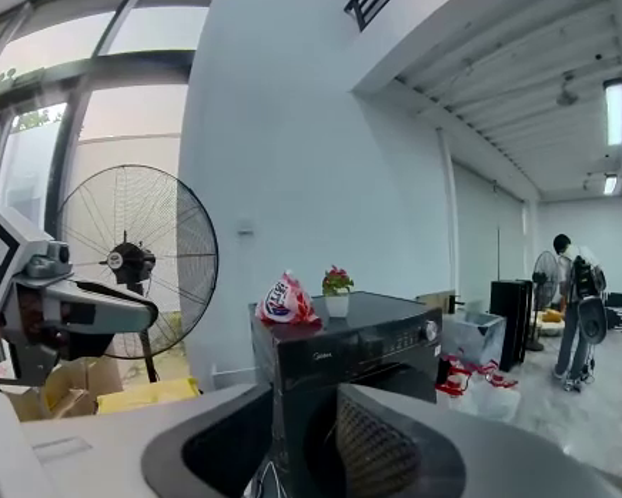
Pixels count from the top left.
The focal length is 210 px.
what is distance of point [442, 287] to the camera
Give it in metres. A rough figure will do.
1.80
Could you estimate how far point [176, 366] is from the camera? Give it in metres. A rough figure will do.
1.26
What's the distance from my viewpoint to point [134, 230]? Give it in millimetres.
732
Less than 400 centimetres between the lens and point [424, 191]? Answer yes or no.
Yes
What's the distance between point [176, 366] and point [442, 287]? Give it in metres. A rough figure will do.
2.34
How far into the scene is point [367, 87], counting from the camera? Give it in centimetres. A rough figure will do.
149
